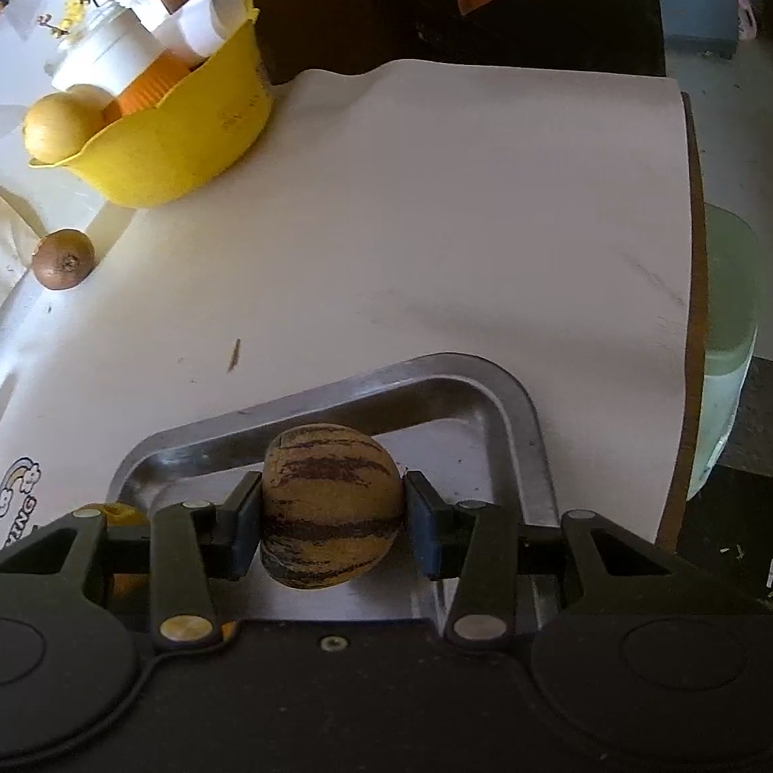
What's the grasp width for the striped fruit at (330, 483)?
around 3.7 cm
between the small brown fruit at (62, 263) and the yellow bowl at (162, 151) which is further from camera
the small brown fruit
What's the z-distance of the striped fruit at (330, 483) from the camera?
around 12.3 cm
